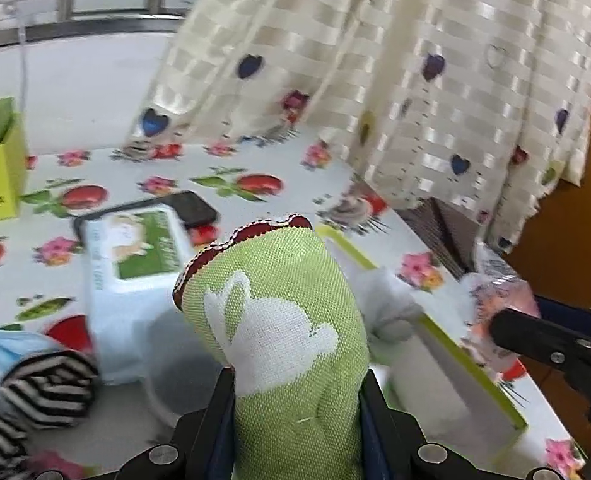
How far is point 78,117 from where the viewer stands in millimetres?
523

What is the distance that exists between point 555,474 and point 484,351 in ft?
0.39

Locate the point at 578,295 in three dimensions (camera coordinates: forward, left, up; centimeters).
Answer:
(80.7, -73.7, -12.2)

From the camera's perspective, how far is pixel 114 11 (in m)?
0.51

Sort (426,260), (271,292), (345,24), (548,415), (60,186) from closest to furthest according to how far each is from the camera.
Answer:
(271,292) → (548,415) → (426,260) → (60,186) → (345,24)

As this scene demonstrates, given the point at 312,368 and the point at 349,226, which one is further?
the point at 349,226

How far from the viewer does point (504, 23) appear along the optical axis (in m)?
0.60

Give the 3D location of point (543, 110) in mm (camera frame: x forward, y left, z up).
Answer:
(721, -560, 311)

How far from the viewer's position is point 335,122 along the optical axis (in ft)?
2.29

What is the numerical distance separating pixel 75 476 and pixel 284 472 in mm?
182

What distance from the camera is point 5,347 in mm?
212

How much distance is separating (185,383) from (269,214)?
310mm

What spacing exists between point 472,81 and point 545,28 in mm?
240

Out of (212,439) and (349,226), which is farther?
(349,226)

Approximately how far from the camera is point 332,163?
1.825 ft

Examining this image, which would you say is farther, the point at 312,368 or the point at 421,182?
the point at 421,182

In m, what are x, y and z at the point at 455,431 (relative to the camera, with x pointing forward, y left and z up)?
(0.233, -0.114, -0.132)

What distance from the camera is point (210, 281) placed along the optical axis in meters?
0.12

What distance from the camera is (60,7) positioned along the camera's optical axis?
0.43 m

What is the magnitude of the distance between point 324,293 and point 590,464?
346 mm

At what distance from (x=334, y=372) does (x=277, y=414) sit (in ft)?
0.06

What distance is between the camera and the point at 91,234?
28.3 centimetres

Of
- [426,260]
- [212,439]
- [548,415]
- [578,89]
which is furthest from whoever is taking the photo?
[578,89]
